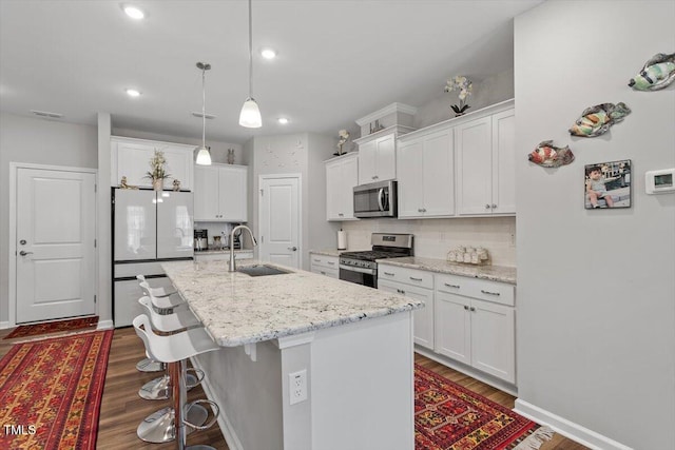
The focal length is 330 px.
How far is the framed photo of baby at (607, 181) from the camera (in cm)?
182.0
